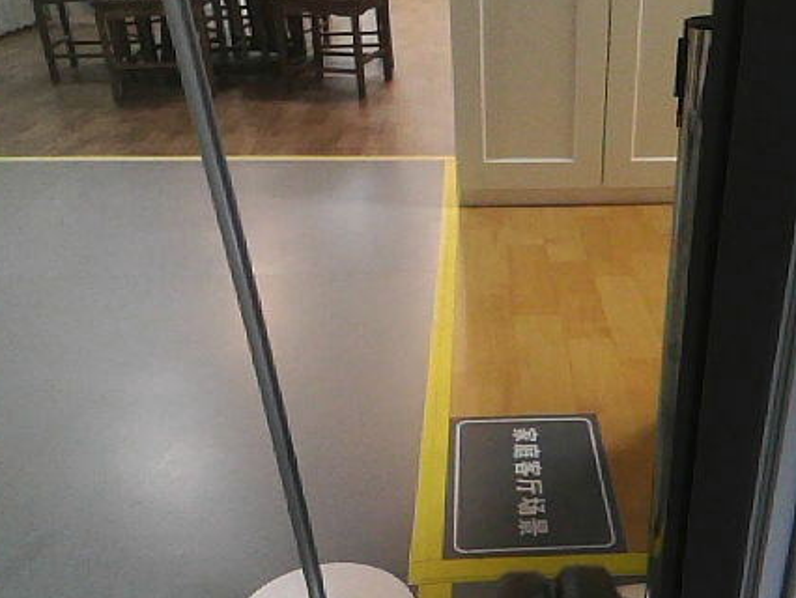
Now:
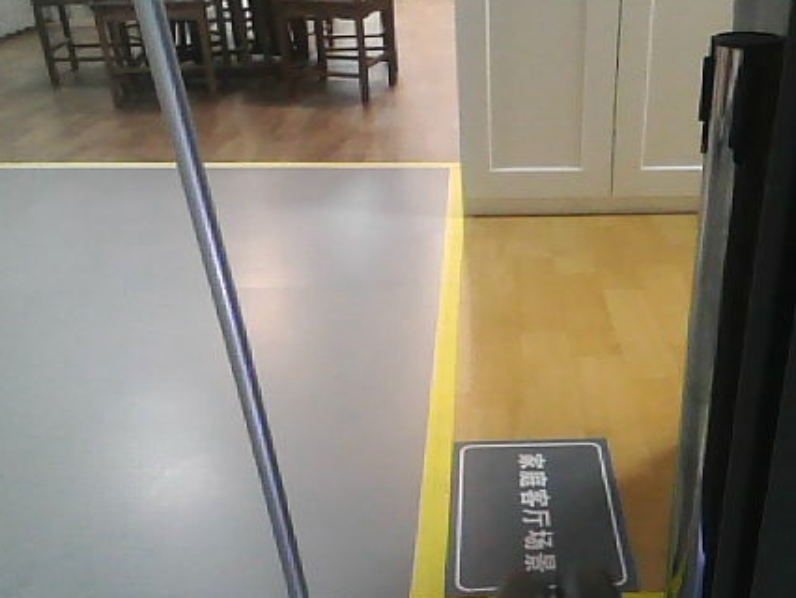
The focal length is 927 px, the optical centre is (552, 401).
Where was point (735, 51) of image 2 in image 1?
[706, 33]
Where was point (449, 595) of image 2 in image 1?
[447, 555]
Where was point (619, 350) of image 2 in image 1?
[609, 332]
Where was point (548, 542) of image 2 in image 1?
[540, 509]
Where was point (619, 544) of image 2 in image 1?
[608, 511]
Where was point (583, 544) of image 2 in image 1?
[574, 510]
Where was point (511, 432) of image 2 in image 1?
[505, 408]
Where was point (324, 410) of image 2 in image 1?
[325, 388]
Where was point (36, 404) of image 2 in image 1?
[47, 384]
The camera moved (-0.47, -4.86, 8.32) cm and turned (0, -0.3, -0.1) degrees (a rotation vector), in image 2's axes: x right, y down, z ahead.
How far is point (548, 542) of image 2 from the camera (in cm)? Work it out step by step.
Same point in image 1: (540, 509)
Lens distortion: small
With the camera's turn undone = (540, 509) rotated by (0, 0.3, 0.1) degrees = (545, 509)
Shift in y = 509 − 542 = -33 px
Pixels from centre = 509 − 401 = 108 px
Depth = (focal length × move down − pixels from centre × move ahead) ÷ shift = (927 × (-4.86) − 108 × 8.32) ÷ (-33) = (-4505.22 − 898.56) ÷ (-33) = -5403.78 ÷ (-33) = 163.8 cm
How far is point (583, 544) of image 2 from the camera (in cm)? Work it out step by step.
Same point in image 1: (574, 510)
Lens distortion: small
With the camera's turn undone = (574, 510) rotated by (0, 0.3, 0.1) degrees = (579, 510)
Shift in y = 510 − 544 = -34 px
Pixels from centre = 510 − 401 = 109 px
Depth = (focal length × move down − pixels from centre × move ahead) ÷ shift = (927 × (-4.86) − 109 × 8.32) ÷ (-34) = (-4505.22 − 906.88) ÷ (-34) = -5412.1 ÷ (-34) = 159.2 cm
